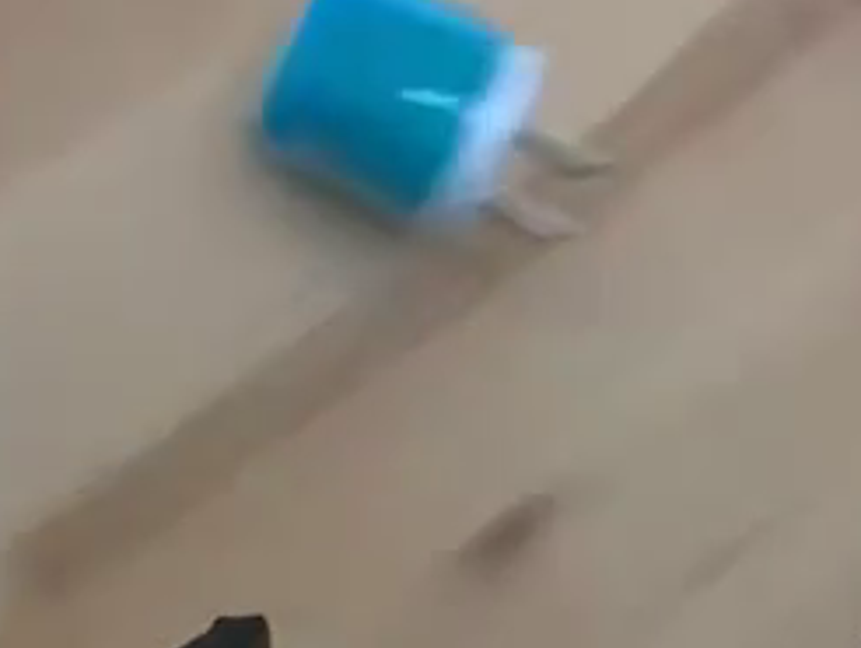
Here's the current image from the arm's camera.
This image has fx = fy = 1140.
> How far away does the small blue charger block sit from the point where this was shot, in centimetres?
15.7 centimeters
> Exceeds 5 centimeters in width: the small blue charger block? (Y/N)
N
